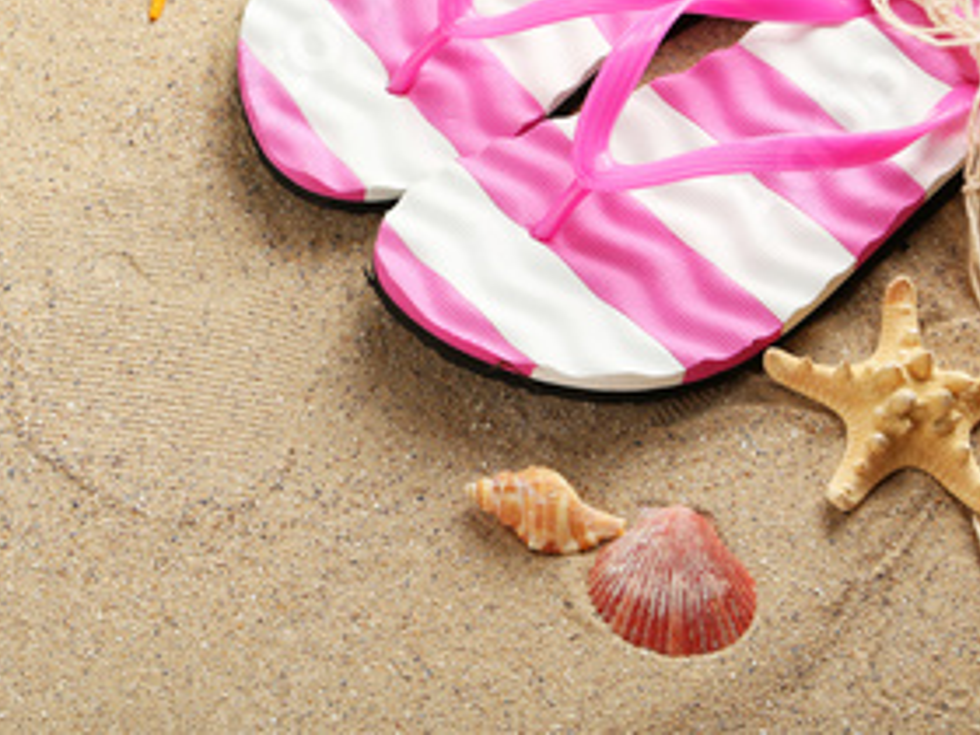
* **gripper opening for the striped seashell @ (544, 512):** 0.021m
* **the striped seashell @ (544, 512) estimated length:** 0.041m
